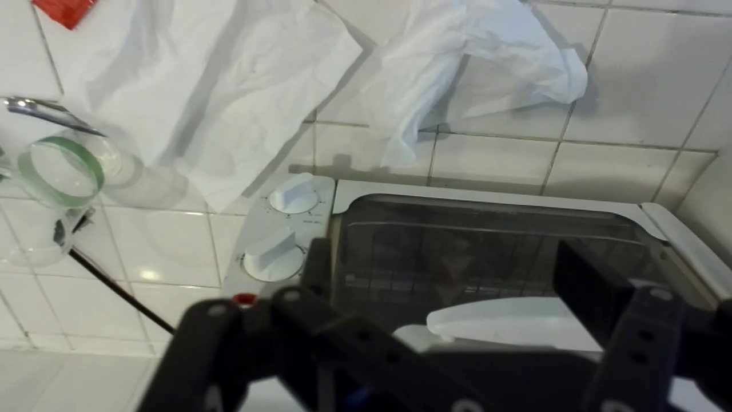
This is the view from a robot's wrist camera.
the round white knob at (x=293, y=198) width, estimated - 1.6 in.
